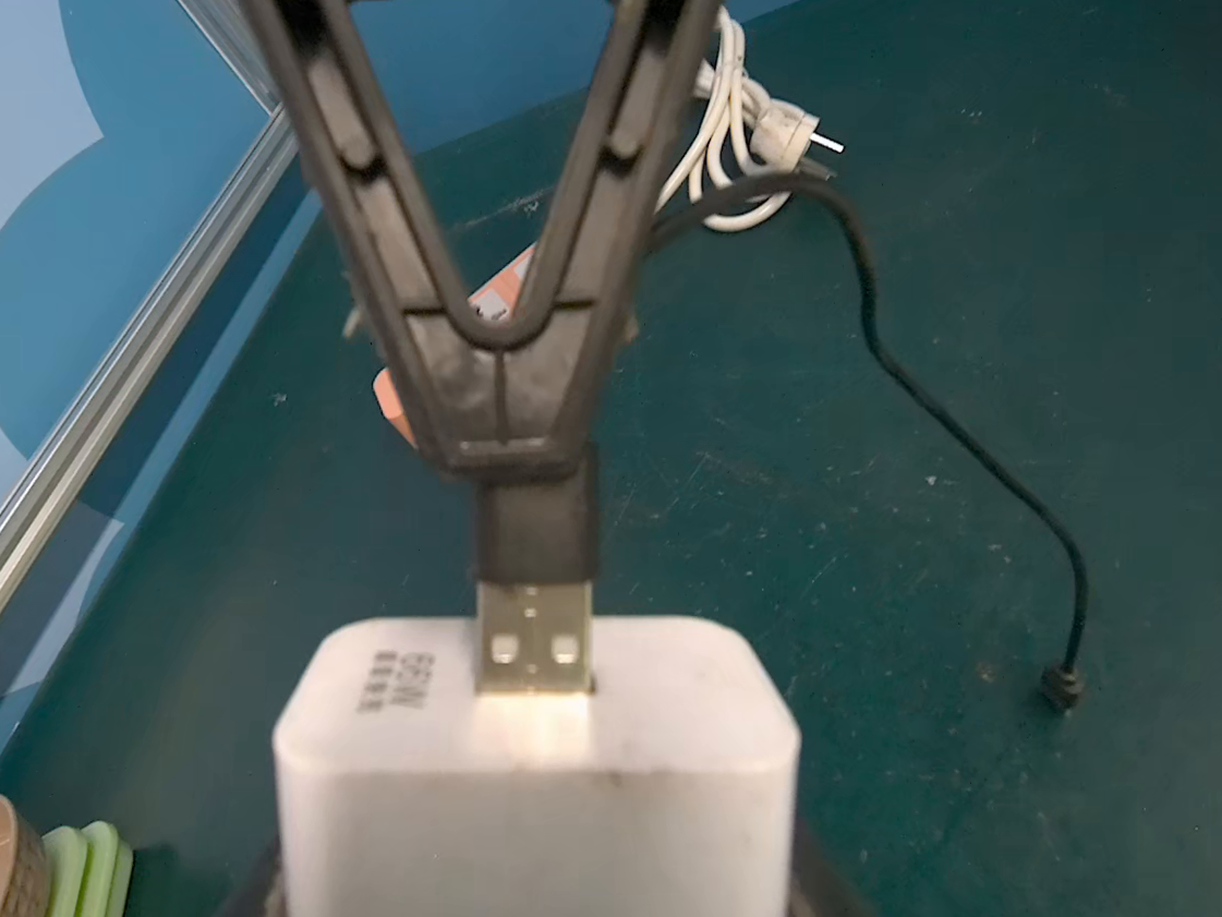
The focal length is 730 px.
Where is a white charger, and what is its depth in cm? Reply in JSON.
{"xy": [533, 806], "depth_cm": 6.4}
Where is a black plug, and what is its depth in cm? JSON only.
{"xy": [539, 537], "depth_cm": 7.1}
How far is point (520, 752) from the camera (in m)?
0.065
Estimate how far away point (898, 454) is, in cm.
28.3
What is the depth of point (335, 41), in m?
0.066
